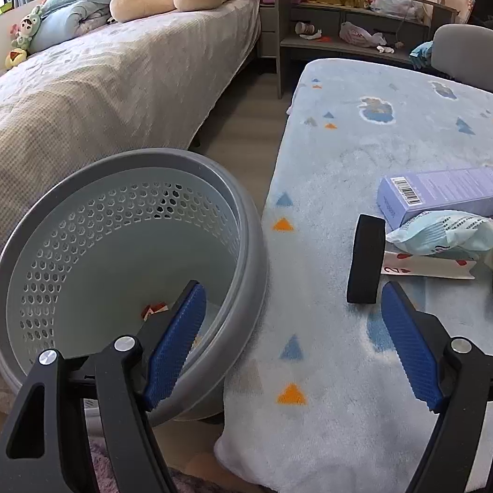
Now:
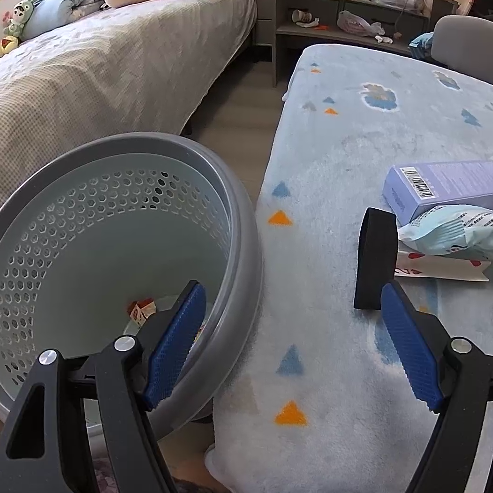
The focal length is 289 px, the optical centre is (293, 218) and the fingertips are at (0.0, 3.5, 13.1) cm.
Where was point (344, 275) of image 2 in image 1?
[340, 274]
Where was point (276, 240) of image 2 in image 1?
[279, 244]
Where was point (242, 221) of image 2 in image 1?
[250, 226]
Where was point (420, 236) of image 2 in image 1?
[407, 238]
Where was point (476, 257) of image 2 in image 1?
[461, 257]
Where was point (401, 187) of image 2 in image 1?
[391, 196]
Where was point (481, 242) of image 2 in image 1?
[464, 243]
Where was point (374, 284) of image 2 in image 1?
[365, 281]
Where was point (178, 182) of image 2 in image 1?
[191, 193]
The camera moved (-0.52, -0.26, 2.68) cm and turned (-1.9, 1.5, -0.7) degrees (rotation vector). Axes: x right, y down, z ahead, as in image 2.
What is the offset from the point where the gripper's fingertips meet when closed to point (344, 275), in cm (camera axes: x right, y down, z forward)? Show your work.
Match in image 1: (340, 274)
Lens distortion: small
With the camera's turn undone = (340, 274) rotated by (1.9, -1.5, 0.7) degrees = (331, 264)
Shift in x = 331 - 344 = -13 px
Pixels from centre = 331 - 293 = 38 px
Depth = (focal length * move right - pixels from centre * move ahead) / shift = (289 * (-0.52) - 38 * 2.68) / (-13) = (-150.28 - 101.84) / (-13) = -252.12 / (-13) = 19.4 cm
Right of the camera = (x - centre x) * depth / focal length = (344 - 293) * 19.4 / 289 = 3.4 cm
Down from the camera = (y - centre y) * depth / focal length = (275 - 218) * 19.4 / 289 = 3.8 cm
Offset = (right, down, depth) - fingertips = (3.4, 3.8, 19.4) - (0.0, 3.5, 13.1) = (3.4, 0.3, 6.3) cm
Between the fingers? no
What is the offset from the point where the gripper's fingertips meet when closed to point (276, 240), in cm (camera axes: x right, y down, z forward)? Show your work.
Match in image 1: (279, 244)
Lens distortion: small
With the camera's turn undone = (279, 244) rotated by (1.9, -1.5, 0.7) degrees = (271, 234)
Shift in y = 234 - 240 = -6 px, too small to triangulate
Depth ~ 19.9 cm
Right of the camera = (x - centre x) * depth / focal length = (276 - 293) * 19.9 / 289 = -1.2 cm
Down from the camera = (y - centre y) * depth / focal length = (240 - 218) * 19.9 / 289 = 1.5 cm
Offset = (right, down, depth) - fingertips = (-1.2, 1.5, 19.9) - (0.0, 3.5, 13.1) = (-1.2, -2.0, 6.8) cm
Between the fingers? no
